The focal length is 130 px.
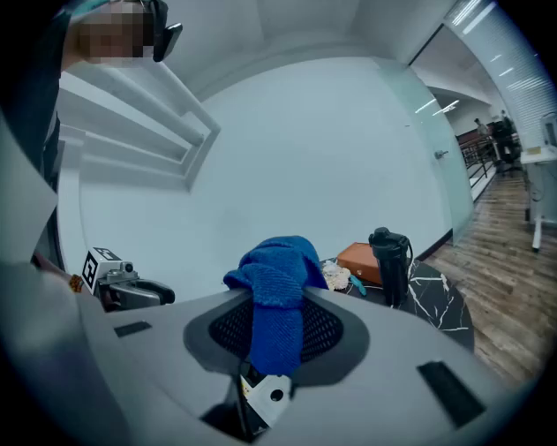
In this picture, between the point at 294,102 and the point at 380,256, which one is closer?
the point at 380,256

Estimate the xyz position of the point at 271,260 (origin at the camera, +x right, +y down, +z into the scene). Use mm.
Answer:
(-6, 30, 101)

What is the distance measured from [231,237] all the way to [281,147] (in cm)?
84.3

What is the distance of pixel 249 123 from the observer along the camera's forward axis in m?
1.018

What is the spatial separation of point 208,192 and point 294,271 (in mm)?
1239

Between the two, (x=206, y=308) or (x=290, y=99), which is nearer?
(x=206, y=308)

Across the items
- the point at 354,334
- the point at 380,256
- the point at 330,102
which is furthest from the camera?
the point at 330,102

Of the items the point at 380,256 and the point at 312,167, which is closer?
the point at 380,256

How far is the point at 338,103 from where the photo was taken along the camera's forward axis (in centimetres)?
91.9

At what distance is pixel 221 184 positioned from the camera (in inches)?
42.64

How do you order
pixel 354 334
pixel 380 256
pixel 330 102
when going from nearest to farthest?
pixel 354 334
pixel 380 256
pixel 330 102

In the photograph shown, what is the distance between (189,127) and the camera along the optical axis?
916 millimetres

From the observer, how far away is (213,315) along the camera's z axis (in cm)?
5.9

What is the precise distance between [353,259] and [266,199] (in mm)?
746

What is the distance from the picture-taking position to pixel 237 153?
3.438ft

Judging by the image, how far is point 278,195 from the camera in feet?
3.305

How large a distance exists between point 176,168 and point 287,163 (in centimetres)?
113.4

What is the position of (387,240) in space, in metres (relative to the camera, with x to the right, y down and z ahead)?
(0.264, 0.043, 0.267)

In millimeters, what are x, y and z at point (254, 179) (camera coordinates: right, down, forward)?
(-191, -347, 1030)

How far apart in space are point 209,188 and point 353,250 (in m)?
1.194

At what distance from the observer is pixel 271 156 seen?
100.4cm

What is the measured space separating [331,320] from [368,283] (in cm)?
48.3

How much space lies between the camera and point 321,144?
0.954 metres
